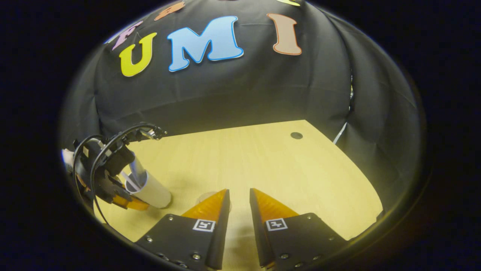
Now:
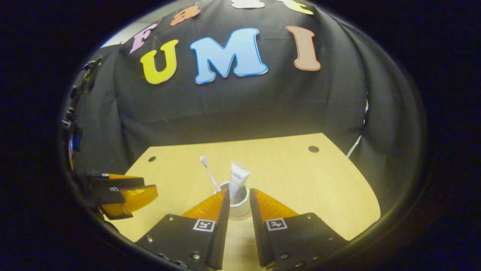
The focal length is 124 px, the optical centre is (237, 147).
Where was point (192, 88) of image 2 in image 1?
[166, 77]
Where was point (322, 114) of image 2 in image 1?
[304, 100]
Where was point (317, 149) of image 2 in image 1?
[300, 136]
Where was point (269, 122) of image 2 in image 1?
[246, 108]
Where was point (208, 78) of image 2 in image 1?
[181, 66]
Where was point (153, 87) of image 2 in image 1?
[128, 80]
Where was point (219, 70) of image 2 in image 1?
[193, 57]
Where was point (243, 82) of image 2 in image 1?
[217, 67]
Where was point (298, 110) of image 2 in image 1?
[277, 95]
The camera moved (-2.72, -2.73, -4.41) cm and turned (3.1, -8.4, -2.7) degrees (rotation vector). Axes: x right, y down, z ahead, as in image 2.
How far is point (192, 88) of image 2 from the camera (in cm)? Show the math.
In image 1: (166, 77)
Lens distortion: too large to triangulate
Estimated depth ≈ 51.7 cm
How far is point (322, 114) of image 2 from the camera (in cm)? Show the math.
In image 1: (304, 100)
Lens distortion: too large to triangulate
Estimated depth ≈ 50.6 cm
